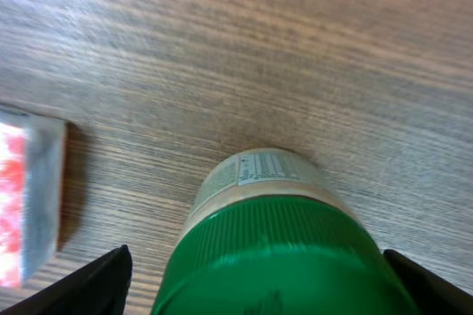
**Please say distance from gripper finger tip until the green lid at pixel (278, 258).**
37 millimeters

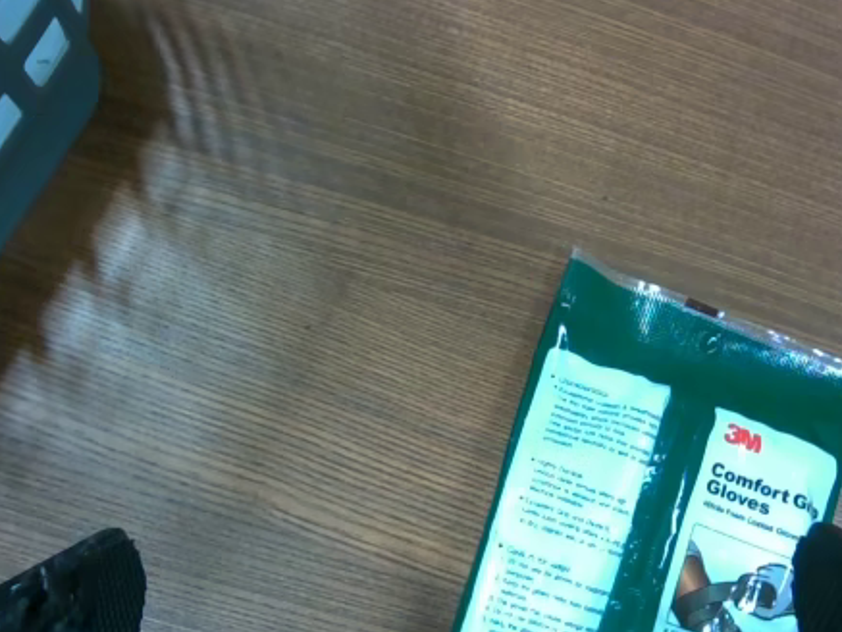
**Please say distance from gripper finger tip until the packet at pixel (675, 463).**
167 millimeters

